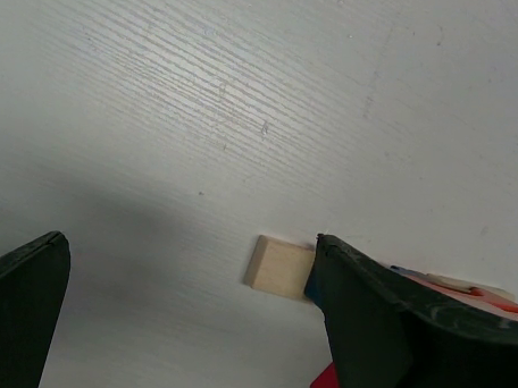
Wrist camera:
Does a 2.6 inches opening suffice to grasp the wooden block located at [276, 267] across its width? Yes
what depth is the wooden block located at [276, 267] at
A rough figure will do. 10 inches
